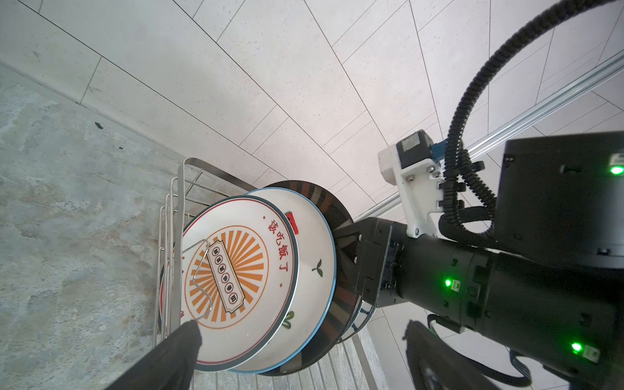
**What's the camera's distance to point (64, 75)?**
12.2 inches

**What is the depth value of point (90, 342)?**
8.2 inches

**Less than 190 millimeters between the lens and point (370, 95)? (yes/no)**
No

